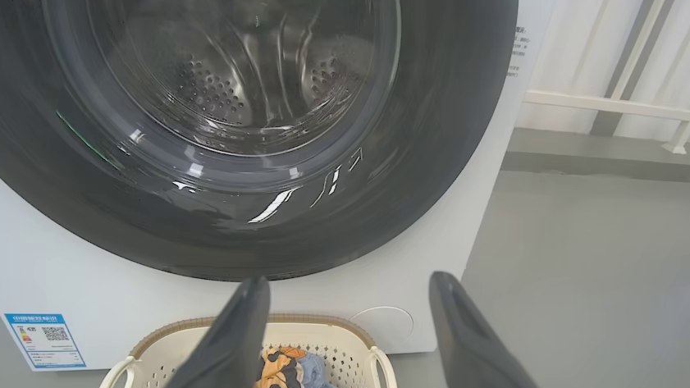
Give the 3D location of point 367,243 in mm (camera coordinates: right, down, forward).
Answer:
(24, 55, 438)

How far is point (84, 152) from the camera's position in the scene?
37.9 cm

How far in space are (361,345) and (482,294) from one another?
1.230ft

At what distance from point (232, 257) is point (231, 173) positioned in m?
0.090

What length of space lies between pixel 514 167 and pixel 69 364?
1.260 m

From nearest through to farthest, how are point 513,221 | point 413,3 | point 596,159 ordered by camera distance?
1. point 413,3
2. point 513,221
3. point 596,159

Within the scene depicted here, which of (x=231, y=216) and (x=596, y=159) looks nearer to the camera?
(x=231, y=216)

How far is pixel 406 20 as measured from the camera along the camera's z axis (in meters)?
0.359

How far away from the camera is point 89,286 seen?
465mm

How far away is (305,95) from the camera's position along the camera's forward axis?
1.423 feet

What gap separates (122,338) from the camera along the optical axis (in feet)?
1.677

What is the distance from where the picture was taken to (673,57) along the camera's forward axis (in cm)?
129.6

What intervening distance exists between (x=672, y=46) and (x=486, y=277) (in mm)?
1109

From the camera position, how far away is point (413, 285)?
0.537 metres

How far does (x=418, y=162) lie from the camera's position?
1.329ft

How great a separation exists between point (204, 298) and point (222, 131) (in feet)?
0.679

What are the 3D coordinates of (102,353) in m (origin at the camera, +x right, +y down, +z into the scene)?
(-0.315, 0.209, 0.522)

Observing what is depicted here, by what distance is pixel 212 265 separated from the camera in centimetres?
43.5

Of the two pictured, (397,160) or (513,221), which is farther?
(513,221)

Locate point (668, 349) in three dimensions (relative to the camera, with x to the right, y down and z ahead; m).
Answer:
(0.593, 0.285, 0.700)

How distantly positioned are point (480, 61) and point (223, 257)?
31.6cm

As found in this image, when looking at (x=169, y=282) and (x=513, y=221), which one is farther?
(x=513, y=221)

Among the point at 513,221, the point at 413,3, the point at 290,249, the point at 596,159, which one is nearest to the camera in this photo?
the point at 413,3
